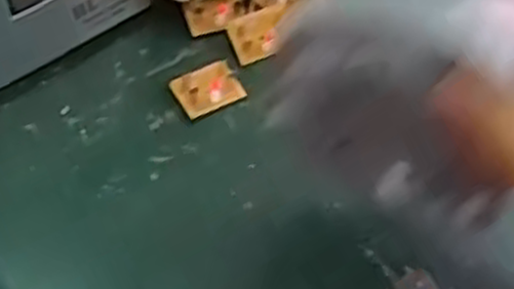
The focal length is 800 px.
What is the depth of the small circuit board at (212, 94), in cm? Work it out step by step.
Edges: (177, 102), (236, 76)
Real size ~ 3.1 cm
Size in the image = sqrt((236 - 177)**2 + (102 - 76)**2) = 64 px
Distance = focal length * real size / size in the image = 800 * 3.1 / 64 = 38.8 cm
